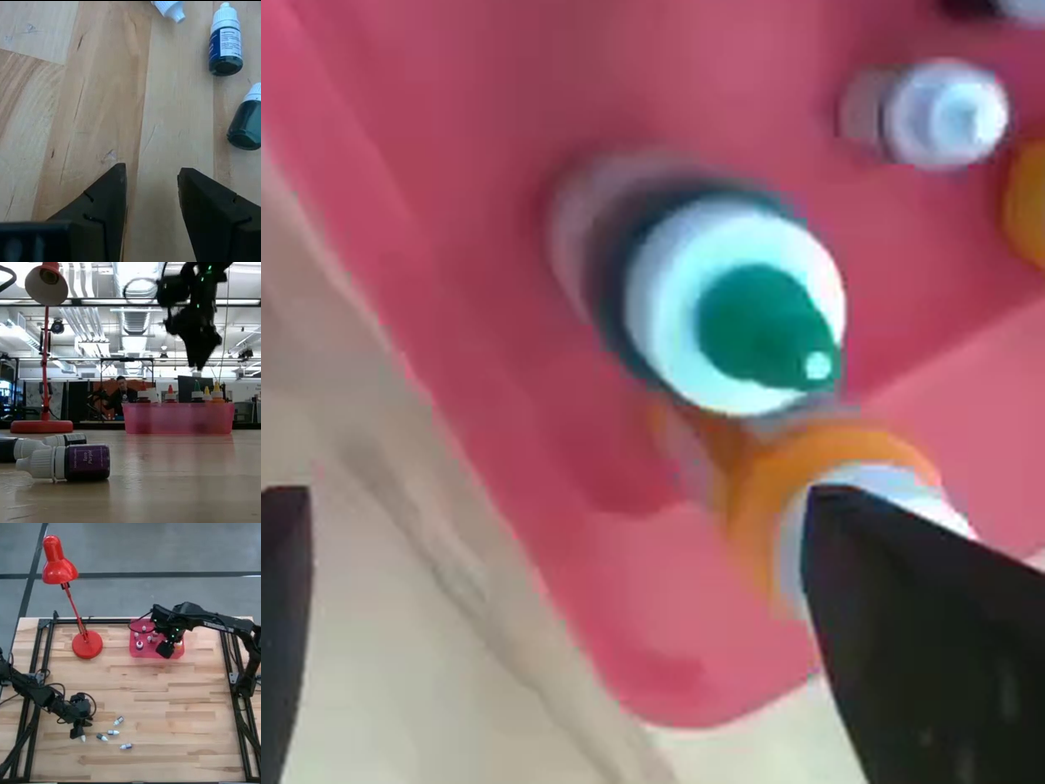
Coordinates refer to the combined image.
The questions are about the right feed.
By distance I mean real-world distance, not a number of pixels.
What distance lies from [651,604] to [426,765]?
0.075m

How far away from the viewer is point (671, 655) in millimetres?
216

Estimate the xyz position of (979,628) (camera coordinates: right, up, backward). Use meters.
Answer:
(0.024, -0.018, -0.087)

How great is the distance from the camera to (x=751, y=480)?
181mm

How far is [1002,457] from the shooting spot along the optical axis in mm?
275

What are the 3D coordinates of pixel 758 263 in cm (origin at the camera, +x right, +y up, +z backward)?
(1.3, 1.7, -14.5)

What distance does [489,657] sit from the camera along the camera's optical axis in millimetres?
262

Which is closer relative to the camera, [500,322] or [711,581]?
[500,322]

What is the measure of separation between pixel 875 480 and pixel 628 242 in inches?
1.99

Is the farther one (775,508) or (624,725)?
(624,725)

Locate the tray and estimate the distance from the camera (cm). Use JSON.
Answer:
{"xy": [424, 98], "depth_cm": 22.4}

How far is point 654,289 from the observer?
0.147 m

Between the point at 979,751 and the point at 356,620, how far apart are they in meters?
0.191

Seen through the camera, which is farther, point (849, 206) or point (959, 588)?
point (849, 206)

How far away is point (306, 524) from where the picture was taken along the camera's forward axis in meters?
0.100

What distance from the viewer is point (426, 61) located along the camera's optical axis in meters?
0.222

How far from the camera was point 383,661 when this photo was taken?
25.6 centimetres

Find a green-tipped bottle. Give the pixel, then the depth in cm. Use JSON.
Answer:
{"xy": [728, 306], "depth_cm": 14.3}

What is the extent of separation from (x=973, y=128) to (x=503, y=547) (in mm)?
134
